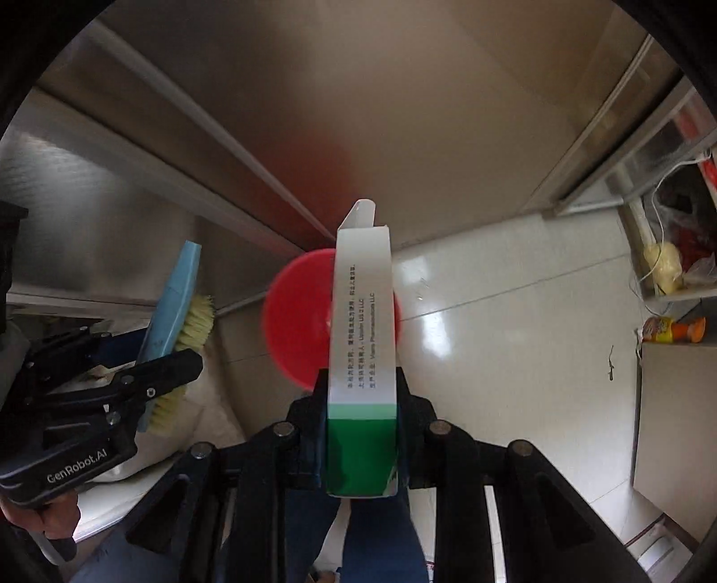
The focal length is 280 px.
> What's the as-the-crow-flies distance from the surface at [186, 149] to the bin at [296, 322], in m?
About 0.377 meters.
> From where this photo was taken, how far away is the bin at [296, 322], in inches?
About 19.3 inches.
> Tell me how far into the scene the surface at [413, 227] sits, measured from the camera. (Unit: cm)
About 46.3 centimeters.
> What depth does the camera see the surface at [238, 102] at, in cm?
About 12.1 centimeters.
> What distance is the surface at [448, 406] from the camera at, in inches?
About 22.3 inches.
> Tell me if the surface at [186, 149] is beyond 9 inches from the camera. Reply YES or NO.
NO.
